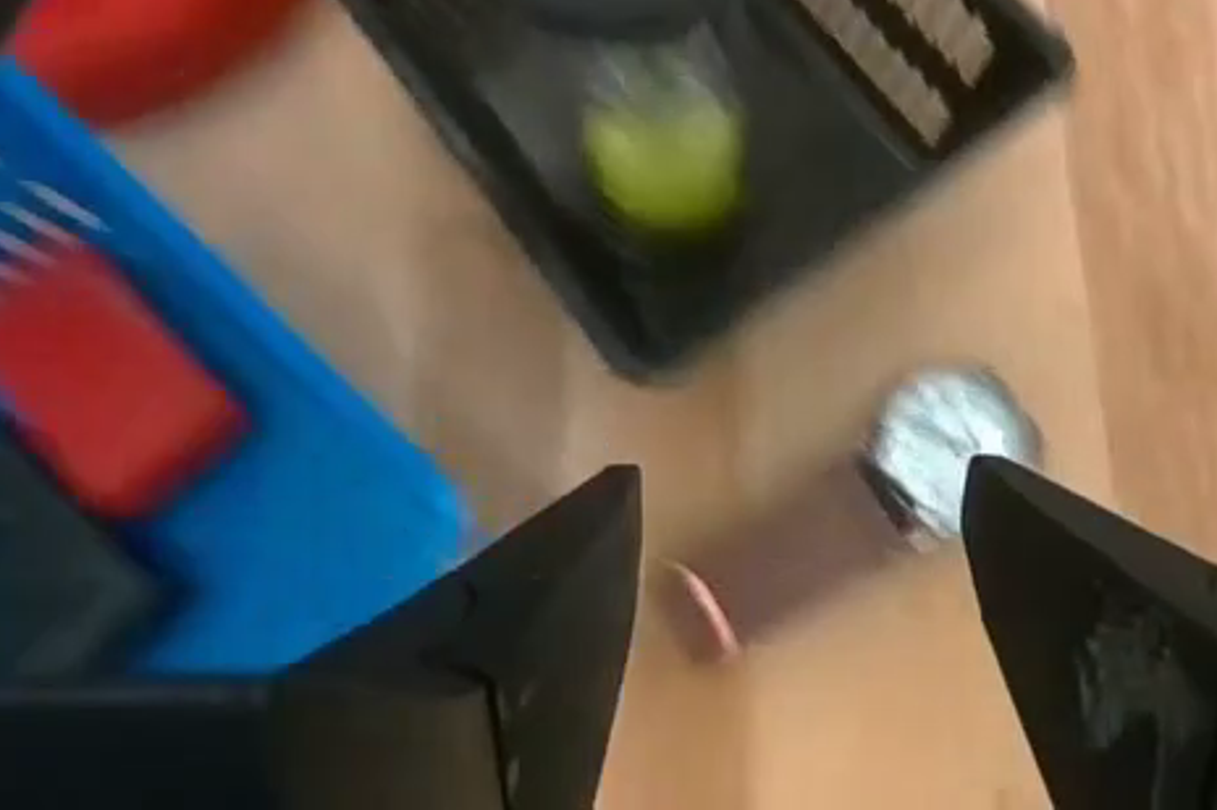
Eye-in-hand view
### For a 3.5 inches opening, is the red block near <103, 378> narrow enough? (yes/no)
yes

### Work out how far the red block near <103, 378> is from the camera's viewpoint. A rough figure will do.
7 inches

